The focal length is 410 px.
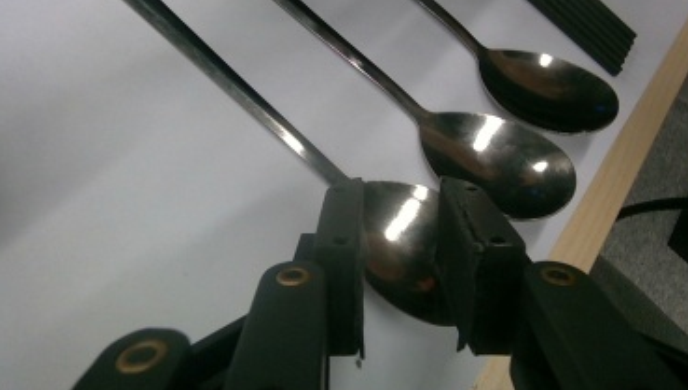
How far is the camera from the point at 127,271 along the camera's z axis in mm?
104

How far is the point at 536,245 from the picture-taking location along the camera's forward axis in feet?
0.438

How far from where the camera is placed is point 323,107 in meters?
0.132

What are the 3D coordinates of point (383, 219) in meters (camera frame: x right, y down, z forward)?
(0.010, 0.006, 0.099)

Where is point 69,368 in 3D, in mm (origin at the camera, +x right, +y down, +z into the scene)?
(-62, 39, 95)

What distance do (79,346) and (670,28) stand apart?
26.9 centimetres

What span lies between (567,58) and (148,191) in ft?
0.554

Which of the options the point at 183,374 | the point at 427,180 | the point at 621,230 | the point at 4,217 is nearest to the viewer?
the point at 183,374

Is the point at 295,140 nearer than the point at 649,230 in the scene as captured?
Yes

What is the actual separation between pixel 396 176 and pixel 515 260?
6.3 centimetres

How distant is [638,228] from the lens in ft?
3.448

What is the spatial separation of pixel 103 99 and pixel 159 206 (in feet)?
0.117

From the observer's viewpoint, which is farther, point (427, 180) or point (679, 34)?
point (679, 34)

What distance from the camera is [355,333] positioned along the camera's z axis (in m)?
0.074

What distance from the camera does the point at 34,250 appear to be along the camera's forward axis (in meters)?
0.101

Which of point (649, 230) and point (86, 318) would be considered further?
point (649, 230)

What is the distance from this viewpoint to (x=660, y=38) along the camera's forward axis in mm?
186

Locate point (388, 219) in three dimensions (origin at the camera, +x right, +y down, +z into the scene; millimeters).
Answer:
(11, 6, 99)

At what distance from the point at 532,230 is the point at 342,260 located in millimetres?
89

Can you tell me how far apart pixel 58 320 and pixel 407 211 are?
8.6 centimetres

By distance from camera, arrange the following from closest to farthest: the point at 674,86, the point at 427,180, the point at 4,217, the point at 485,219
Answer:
the point at 485,219, the point at 4,217, the point at 427,180, the point at 674,86

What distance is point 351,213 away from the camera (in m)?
0.085

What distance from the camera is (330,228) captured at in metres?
0.079
